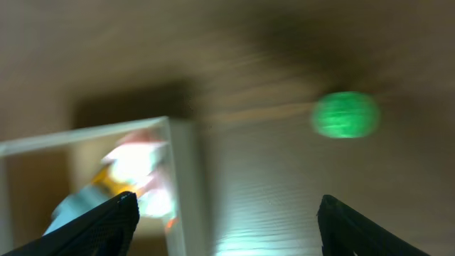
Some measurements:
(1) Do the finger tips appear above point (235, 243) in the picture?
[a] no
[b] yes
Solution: [b]
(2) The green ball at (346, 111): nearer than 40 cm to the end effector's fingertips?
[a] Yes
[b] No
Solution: [a]
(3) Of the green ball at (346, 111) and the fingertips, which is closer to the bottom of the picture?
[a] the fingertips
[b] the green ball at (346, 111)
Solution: [a]
